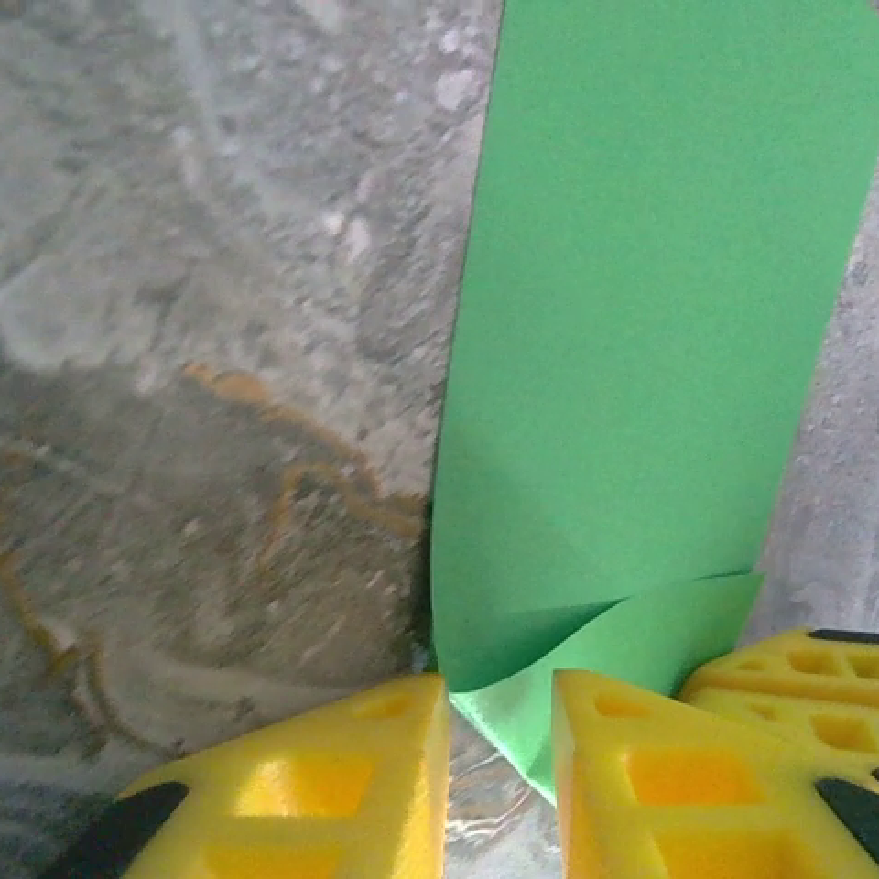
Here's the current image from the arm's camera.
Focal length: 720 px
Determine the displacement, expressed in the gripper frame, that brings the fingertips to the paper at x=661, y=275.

Right 0.9 inches; up 1.9 inches; forward 1.5 inches

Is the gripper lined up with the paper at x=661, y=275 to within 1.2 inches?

No

